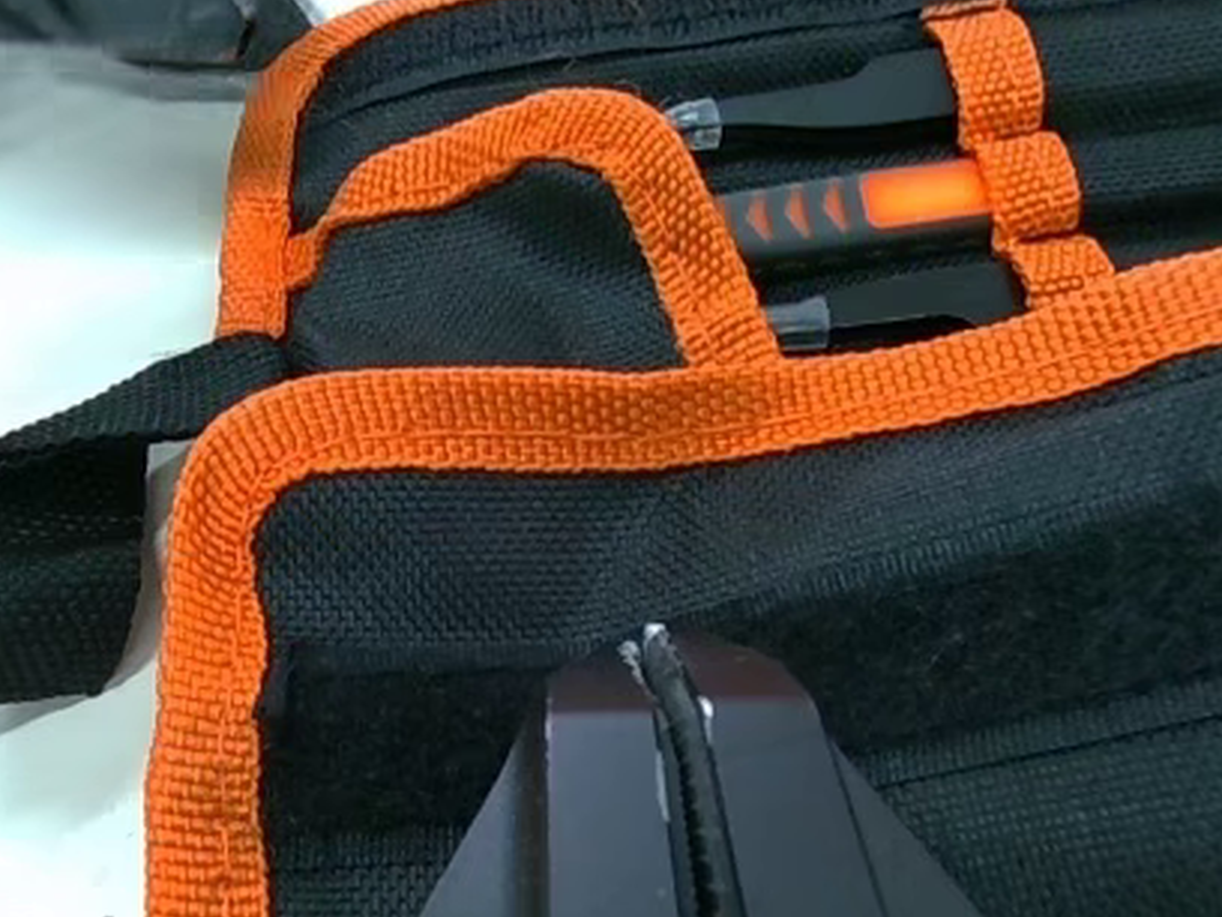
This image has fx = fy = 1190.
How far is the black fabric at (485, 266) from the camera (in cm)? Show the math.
Actual span ~ 3.9 cm
Opposite edges: (321, 266), (645, 266)
Span in pixels = 645 - 321 = 324 px
Depth = focal length * actual span / span in pixels = 1190 * 3.9 / 324 = 14.3 cm
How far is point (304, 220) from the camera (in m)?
0.15
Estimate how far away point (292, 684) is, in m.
0.11
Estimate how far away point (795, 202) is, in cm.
13.7
